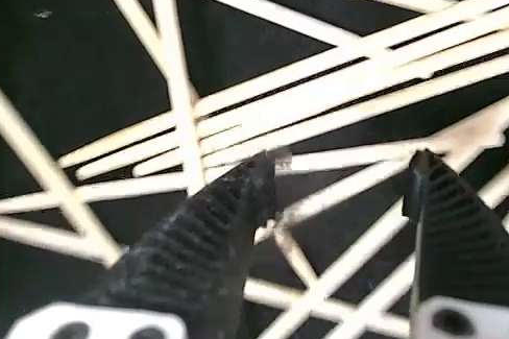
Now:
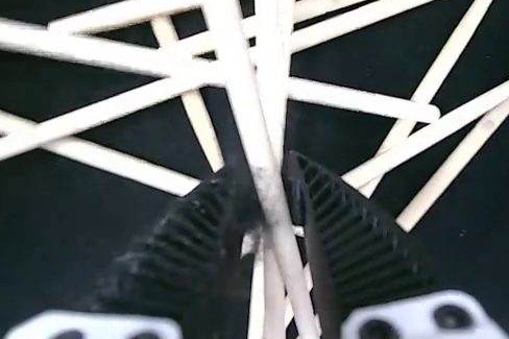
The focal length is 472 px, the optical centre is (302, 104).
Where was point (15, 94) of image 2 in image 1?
hidden
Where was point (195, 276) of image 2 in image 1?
on the gripper
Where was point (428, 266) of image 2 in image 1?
on the gripper
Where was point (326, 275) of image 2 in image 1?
on the gripper
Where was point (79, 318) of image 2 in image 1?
on the gripper
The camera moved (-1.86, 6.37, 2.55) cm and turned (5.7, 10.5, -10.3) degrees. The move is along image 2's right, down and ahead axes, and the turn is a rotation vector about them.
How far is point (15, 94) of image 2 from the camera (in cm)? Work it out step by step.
In image 1: hidden, so can't triangulate
Estimated depth: about 14.9 cm
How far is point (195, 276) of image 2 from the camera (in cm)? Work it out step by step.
In image 1: it moves with the camera, so can't triangulate
Estimated depth: about 9.0 cm
